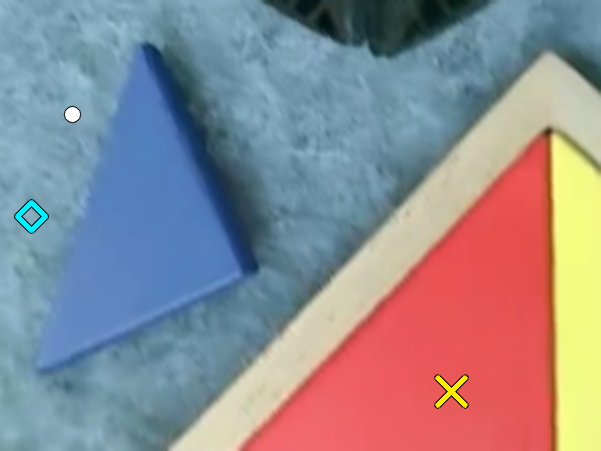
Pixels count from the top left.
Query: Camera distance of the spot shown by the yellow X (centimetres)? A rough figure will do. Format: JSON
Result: {"value_cm": 16}
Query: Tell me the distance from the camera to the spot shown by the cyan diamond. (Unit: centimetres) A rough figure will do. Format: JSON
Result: {"value_cm": 18}
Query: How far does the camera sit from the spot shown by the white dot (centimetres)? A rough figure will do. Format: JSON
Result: {"value_cm": 18}
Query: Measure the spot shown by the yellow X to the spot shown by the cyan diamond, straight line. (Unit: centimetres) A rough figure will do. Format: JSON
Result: {"value_cm": 9}
